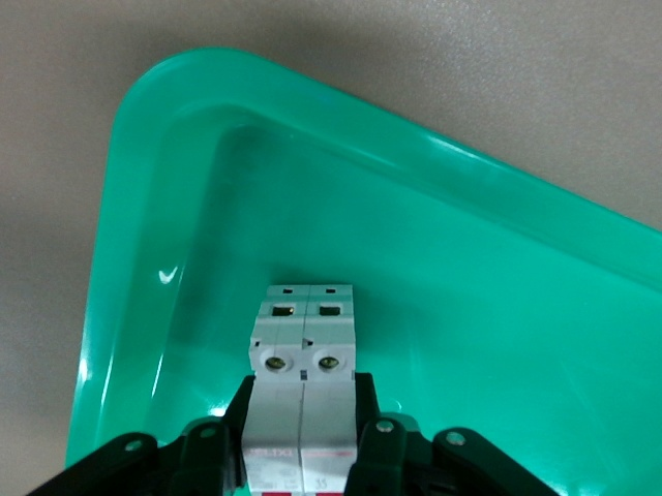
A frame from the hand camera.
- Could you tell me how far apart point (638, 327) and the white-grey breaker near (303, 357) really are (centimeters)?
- About 14.5 cm
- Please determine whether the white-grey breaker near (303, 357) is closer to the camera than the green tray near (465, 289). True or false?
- True
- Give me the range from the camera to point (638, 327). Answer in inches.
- About 6.6 in
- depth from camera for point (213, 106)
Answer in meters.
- About 0.124 m
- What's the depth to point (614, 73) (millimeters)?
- About 128 mm
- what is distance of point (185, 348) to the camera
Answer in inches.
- About 7.4 in
